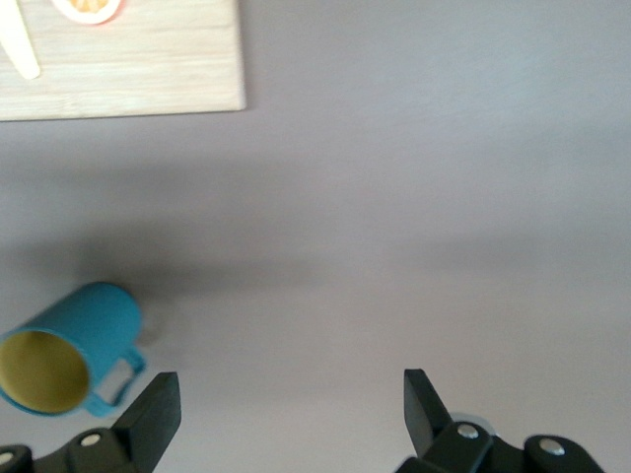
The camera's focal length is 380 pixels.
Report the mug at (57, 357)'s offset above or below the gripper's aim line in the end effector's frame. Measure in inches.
down: 2.5 in
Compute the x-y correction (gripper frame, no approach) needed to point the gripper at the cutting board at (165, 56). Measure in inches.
left: 4.4 in, up: 7.5 in
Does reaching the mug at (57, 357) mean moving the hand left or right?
left
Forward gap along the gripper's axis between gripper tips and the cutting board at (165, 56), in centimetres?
17.1 cm
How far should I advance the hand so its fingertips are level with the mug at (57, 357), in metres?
0.161 m
